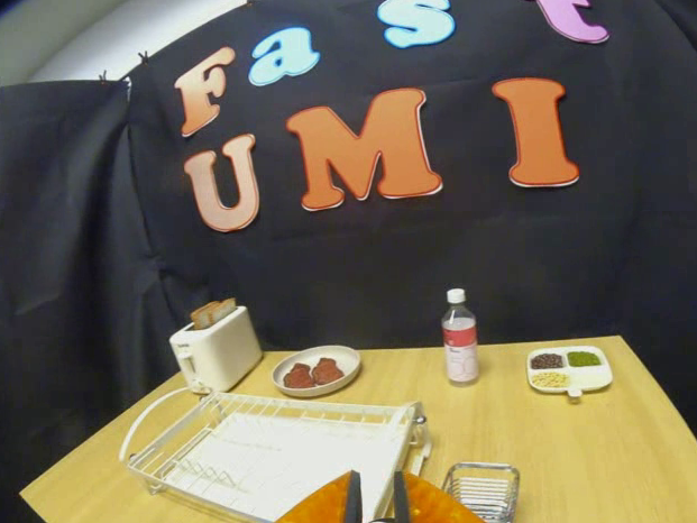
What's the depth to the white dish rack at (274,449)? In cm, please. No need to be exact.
49 cm
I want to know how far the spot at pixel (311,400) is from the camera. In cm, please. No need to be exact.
65 cm
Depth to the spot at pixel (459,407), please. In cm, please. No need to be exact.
53 cm
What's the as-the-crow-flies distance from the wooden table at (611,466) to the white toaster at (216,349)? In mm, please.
747 mm
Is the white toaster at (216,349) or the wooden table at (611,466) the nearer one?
the wooden table
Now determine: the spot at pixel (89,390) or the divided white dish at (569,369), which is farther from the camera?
the spot at pixel (89,390)
